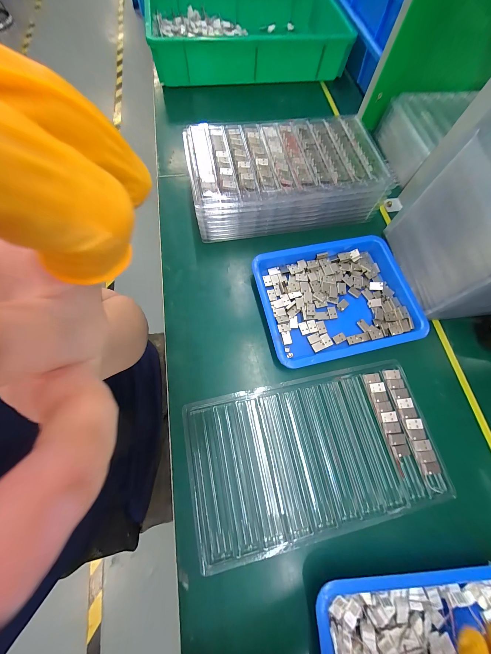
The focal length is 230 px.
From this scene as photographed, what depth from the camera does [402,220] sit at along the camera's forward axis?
0.347 metres

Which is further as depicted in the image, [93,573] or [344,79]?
[93,573]

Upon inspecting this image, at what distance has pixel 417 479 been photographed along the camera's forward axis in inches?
10.29

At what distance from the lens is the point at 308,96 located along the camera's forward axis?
52.3cm

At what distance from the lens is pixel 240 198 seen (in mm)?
313

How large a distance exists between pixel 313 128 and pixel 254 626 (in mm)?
647

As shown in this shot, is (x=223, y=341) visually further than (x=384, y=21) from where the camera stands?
No

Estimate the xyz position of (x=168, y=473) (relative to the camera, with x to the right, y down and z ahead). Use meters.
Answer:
(-0.136, 0.256, 0.395)

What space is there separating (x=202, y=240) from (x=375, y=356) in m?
0.312

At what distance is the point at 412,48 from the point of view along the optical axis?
14.68 inches

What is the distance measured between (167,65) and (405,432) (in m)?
0.916

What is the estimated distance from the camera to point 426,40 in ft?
1.201

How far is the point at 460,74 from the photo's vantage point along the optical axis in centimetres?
40.5

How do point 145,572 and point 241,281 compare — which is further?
point 145,572

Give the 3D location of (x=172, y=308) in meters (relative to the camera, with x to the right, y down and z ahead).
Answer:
(-0.108, -0.028, 0.333)

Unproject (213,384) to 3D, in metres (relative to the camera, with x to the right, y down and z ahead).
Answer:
(-0.042, 0.075, 0.298)

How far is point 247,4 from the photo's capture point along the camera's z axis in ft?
1.616

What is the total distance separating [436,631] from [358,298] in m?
0.354

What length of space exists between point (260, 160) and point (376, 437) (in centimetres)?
40.9

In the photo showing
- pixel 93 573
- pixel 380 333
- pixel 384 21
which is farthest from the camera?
pixel 93 573

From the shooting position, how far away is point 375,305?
0.331 meters

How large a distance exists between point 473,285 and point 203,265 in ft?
1.128

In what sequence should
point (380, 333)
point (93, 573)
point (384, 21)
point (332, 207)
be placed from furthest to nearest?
1. point (93, 573)
2. point (384, 21)
3. point (332, 207)
4. point (380, 333)
